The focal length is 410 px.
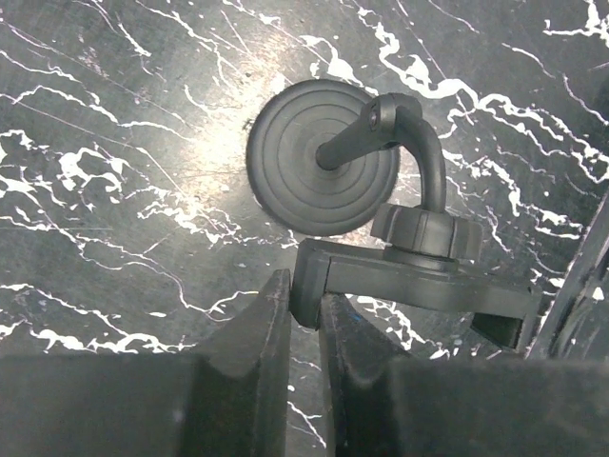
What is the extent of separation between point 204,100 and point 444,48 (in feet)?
0.616

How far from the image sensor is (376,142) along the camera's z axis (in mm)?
170

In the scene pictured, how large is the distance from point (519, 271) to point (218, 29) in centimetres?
30.2

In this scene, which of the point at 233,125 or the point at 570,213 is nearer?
the point at 233,125

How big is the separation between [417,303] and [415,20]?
0.269 m

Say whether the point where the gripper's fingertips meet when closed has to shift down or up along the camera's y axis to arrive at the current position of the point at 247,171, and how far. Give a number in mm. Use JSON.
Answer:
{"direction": "up", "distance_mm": 60}

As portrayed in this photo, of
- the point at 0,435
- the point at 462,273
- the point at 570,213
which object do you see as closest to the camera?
the point at 0,435

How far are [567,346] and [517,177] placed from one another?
6.25 inches

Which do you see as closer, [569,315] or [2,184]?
[2,184]

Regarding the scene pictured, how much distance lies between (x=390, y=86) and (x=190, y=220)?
0.179m

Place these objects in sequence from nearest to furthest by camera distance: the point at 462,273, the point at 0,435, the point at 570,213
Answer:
the point at 0,435 < the point at 462,273 < the point at 570,213

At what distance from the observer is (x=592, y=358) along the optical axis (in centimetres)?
36.2

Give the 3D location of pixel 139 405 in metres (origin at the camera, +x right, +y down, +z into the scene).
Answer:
(-0.013, 0.014, 0.032)

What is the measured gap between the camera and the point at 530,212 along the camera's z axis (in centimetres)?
34.0

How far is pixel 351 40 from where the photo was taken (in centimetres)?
30.5

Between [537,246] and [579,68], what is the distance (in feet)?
0.499

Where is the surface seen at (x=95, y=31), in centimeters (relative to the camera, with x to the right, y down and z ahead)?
(-14.0, -13.2, 27.7)

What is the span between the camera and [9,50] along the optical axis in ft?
0.885

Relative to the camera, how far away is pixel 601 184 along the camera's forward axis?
350 mm

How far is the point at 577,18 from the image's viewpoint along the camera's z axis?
0.335m

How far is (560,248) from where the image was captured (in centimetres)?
34.7

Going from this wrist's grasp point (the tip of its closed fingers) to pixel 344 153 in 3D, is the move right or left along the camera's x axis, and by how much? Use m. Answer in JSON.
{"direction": "right", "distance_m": 0.022}

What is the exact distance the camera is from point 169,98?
0.288m

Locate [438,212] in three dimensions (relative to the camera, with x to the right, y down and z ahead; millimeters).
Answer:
(41, -5, 125)

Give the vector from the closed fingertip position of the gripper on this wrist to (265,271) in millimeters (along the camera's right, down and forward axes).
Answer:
(-29, 13, 157)

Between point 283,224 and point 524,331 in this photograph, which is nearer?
point 524,331

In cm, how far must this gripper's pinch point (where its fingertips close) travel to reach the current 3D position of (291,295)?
2.6
